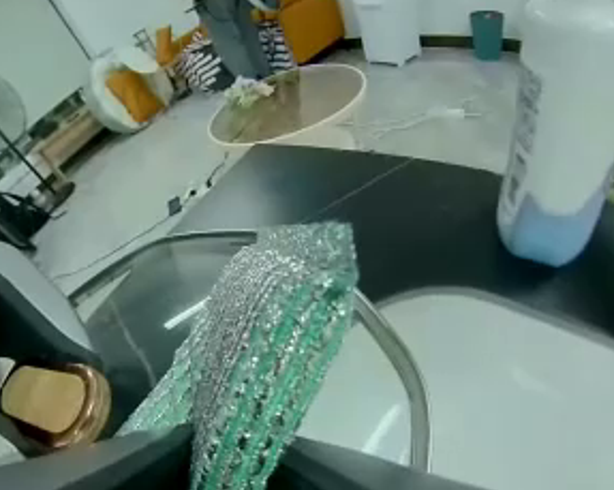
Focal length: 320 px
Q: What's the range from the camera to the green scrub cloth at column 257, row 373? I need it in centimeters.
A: Around 6.7 cm.
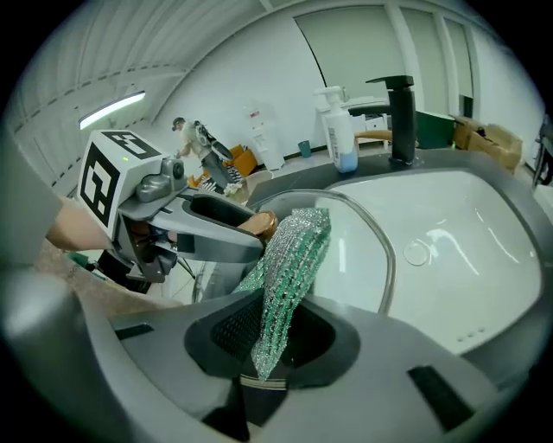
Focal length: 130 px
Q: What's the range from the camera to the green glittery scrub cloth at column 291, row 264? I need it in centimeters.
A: Around 7.1 cm.
